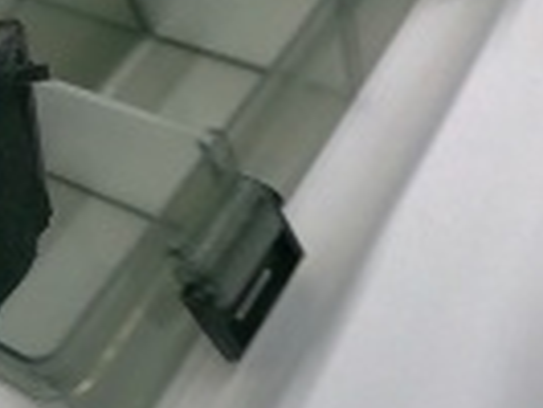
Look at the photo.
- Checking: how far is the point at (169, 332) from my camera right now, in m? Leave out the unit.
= 0.169
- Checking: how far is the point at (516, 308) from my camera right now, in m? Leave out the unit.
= 0.178
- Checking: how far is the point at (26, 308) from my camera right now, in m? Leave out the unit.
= 0.199
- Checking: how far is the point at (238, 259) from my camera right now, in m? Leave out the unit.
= 0.167
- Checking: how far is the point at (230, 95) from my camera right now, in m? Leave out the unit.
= 0.225
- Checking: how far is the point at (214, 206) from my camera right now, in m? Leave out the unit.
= 0.162
